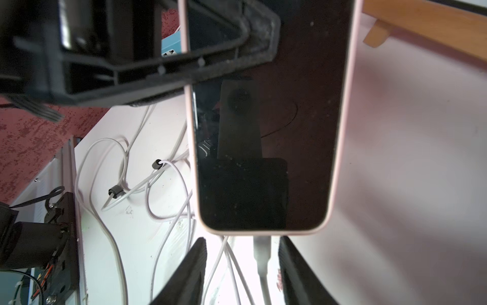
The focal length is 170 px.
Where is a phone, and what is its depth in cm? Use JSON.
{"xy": [267, 115], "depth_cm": 8.1}
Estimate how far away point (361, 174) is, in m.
0.163
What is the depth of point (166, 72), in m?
0.071
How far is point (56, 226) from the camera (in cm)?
30.4
